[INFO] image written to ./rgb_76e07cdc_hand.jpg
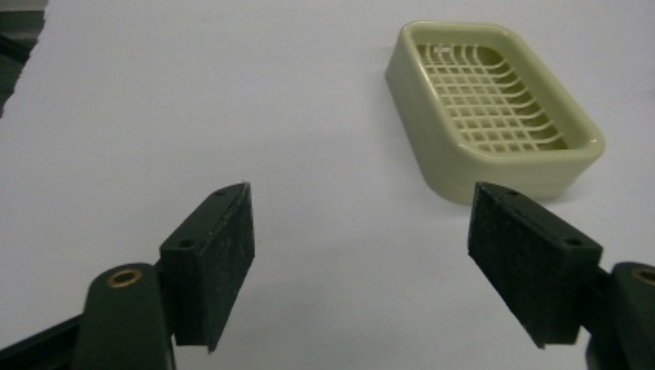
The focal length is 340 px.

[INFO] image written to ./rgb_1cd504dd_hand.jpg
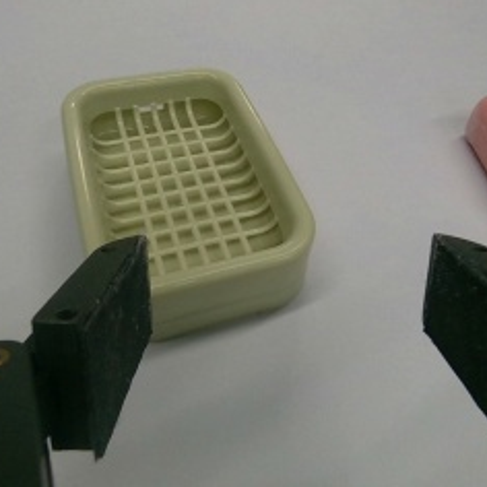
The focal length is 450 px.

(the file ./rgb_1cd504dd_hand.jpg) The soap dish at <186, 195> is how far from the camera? Somewhere near 19.3cm.
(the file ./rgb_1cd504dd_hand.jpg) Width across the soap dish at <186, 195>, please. Probably around 8.2cm.
